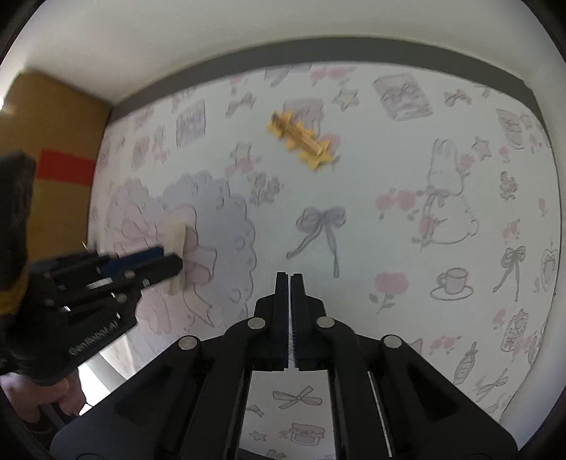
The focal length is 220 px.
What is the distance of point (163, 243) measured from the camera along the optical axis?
6.43 inches

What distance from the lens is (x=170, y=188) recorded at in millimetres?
167

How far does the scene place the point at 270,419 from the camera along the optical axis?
126mm

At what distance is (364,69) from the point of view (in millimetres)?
123

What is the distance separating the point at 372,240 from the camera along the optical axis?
0.117m

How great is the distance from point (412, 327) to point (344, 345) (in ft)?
0.246

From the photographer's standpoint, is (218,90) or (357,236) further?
(218,90)

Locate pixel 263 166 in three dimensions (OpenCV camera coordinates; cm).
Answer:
(-1.4, -4.4, 14.1)

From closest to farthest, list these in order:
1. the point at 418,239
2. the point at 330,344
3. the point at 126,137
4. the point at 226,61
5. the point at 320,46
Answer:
the point at 330,344 < the point at 418,239 < the point at 320,46 < the point at 226,61 < the point at 126,137

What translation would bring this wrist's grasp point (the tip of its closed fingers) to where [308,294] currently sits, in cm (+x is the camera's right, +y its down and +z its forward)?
(1.4, 0.1, -0.4)

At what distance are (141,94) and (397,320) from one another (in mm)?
378

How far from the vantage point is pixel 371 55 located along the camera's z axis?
0.400 ft

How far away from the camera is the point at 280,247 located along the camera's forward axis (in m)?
0.133

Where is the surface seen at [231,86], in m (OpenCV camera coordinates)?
(-0.046, -0.129, 0.158)

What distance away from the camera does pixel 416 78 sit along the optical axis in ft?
0.362

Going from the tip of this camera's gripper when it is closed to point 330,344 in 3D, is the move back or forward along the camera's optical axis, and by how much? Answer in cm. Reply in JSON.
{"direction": "back", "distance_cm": 6.3}

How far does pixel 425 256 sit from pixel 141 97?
358 millimetres

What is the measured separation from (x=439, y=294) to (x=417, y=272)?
0.022 metres

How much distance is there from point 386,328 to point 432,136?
0.125 metres

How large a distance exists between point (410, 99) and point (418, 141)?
0.116 ft

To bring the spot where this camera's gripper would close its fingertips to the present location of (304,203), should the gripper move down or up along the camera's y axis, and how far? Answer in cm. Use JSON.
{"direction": "up", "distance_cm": 5.4}

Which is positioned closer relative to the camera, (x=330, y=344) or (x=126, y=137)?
(x=330, y=344)

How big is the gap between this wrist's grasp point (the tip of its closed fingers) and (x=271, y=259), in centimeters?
2.2

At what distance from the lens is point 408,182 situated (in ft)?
0.368

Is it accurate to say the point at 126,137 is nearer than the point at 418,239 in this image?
No

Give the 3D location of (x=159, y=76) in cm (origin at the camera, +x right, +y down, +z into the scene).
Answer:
(-16.9, -21.1, 20.4)

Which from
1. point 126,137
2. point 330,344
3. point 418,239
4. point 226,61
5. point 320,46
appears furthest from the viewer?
point 126,137
